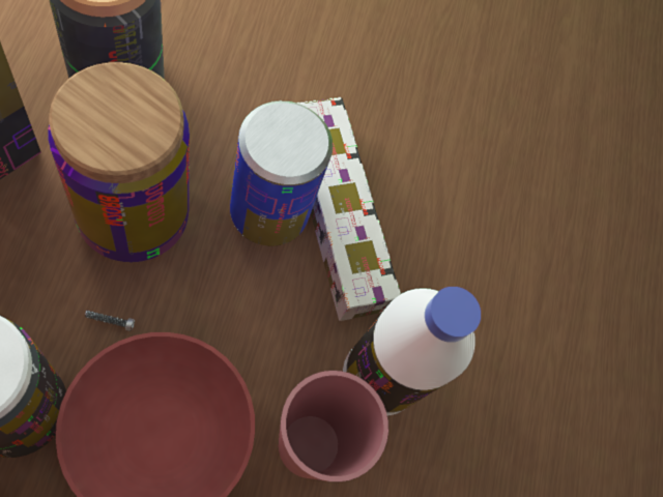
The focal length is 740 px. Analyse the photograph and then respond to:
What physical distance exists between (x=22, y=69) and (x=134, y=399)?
0.992 ft

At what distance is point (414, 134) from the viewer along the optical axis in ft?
2.221

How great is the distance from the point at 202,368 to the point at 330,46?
0.333 metres

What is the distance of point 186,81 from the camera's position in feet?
2.147

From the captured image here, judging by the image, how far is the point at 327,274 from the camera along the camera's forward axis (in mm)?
607

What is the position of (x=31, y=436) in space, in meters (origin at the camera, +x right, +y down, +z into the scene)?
(-0.193, 0.121, 0.474)

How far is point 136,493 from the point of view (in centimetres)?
51.2

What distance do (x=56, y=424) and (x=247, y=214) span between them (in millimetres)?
201

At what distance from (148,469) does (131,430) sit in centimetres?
3.1

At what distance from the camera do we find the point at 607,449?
59.8 centimetres

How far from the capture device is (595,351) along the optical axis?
2.063 ft

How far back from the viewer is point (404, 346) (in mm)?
453

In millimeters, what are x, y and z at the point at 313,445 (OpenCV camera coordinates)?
(-14, 148, 554)

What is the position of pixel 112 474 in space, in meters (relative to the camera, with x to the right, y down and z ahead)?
(-0.153, 0.158, 0.515)

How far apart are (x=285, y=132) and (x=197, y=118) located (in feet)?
0.520

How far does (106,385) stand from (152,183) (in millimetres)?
158

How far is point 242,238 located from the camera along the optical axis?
0.609 metres

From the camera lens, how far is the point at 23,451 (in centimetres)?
49.9
